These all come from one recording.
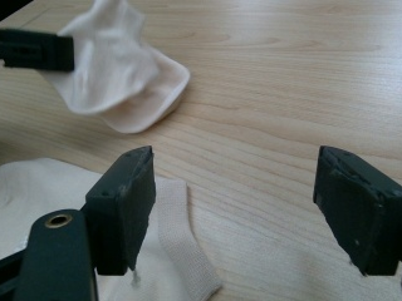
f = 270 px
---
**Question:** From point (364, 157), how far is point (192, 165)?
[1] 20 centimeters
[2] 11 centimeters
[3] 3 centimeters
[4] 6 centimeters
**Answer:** 2

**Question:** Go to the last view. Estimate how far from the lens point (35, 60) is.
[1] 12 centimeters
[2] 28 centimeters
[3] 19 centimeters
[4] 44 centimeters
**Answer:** 3

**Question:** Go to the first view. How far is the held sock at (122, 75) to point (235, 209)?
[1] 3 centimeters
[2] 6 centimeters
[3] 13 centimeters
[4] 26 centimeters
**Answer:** 3

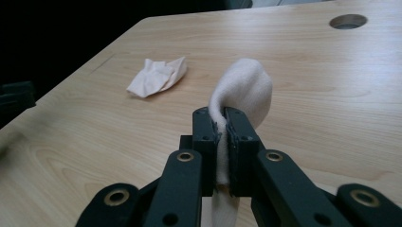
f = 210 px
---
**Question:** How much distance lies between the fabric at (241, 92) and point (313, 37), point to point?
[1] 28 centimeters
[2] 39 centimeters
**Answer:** 1

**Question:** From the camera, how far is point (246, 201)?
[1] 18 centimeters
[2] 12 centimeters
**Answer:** 1

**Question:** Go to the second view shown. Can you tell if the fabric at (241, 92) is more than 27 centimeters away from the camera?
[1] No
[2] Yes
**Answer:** 1

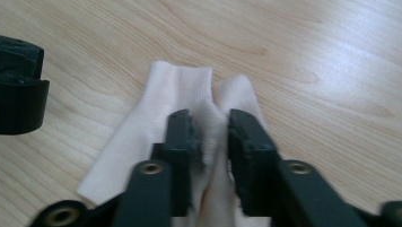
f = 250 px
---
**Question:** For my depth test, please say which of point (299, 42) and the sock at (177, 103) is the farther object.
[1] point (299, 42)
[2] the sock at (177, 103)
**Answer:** 1

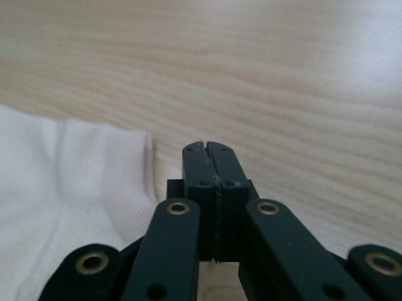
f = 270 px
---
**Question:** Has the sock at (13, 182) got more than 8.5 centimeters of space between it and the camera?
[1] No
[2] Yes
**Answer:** 2

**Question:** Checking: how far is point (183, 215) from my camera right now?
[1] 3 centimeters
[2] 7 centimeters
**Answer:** 2

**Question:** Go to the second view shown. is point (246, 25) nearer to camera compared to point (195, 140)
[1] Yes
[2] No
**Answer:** 2

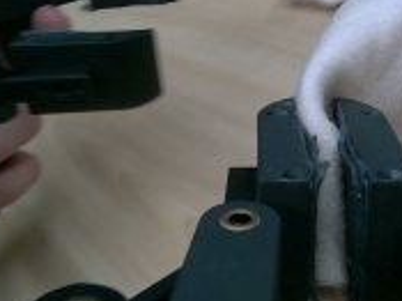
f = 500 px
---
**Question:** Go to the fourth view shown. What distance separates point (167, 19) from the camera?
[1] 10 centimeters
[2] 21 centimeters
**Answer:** 2

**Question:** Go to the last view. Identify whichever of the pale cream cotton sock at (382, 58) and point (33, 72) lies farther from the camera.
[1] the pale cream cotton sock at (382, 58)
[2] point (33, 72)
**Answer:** 2

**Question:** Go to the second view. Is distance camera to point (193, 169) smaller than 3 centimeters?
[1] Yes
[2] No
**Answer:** 2

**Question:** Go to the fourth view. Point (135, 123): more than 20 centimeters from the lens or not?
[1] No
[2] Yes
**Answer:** 1

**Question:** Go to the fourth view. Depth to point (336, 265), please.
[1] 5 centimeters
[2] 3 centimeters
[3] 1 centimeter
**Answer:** 1

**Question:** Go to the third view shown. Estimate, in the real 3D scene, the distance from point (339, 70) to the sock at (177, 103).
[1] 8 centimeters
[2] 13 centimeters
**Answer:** 2

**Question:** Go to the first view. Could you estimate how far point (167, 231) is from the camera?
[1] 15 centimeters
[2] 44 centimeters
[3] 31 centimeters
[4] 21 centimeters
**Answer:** 1

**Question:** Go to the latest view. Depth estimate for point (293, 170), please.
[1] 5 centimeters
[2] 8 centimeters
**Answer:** 2

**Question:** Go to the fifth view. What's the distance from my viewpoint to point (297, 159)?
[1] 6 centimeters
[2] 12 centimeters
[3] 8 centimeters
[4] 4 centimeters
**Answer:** 3

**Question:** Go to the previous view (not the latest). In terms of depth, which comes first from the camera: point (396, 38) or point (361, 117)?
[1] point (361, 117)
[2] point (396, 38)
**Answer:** 1

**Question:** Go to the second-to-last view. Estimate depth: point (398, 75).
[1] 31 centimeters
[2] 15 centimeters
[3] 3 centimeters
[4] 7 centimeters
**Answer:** 2

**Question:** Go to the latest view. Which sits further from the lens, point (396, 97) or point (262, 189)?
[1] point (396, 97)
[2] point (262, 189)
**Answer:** 1

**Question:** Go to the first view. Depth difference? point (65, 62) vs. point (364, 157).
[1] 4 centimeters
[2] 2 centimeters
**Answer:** 1

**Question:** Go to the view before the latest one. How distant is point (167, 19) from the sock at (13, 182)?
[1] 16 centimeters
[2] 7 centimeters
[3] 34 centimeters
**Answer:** 1

